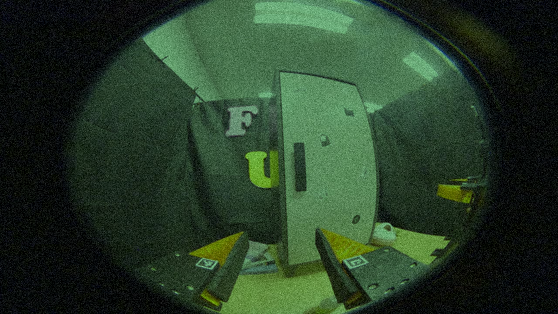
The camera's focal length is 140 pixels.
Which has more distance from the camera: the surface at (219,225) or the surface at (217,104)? surface at (217,104)
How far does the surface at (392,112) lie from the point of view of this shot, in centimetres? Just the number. 110.3
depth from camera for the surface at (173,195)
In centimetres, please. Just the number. 75.7
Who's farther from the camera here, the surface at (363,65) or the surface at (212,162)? surface at (363,65)
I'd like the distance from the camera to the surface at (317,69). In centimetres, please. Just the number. 202.3
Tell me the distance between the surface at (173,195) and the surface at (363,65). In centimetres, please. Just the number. 316.1
